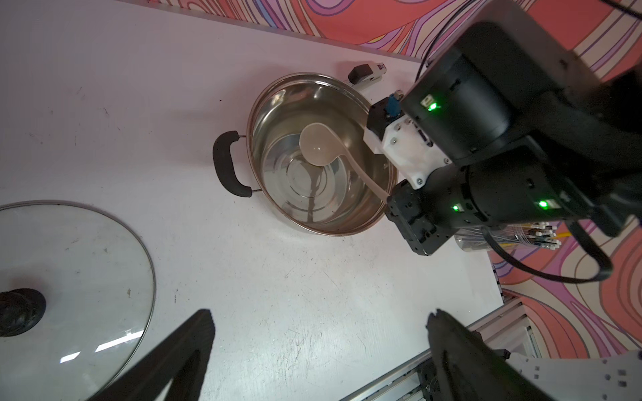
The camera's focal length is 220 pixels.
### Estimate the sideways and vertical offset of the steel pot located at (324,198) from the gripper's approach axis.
Right: 0.005 m; down: 0.121 m.

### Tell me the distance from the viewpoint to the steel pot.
0.460 m.

